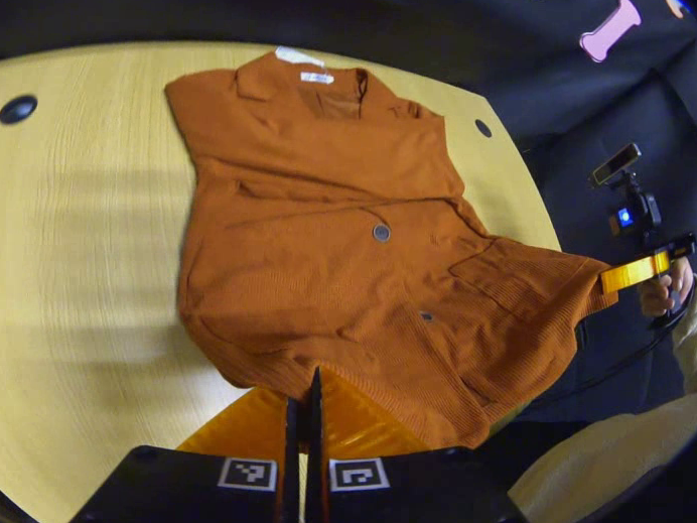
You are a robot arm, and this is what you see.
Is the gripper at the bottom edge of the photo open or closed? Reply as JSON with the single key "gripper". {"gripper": "closed"}
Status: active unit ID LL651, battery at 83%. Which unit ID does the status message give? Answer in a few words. Unit LL651
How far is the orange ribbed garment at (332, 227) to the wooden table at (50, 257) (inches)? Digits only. 10.8
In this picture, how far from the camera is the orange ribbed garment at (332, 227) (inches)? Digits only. 12.3
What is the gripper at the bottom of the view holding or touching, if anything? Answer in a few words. The edge of the brownish-orange garment
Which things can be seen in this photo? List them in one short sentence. A brownish-orange buttoned garment, a light wooden table, gripper fingers with square markers, another hand-held gripper, and a pink bone-shaped item are in view.
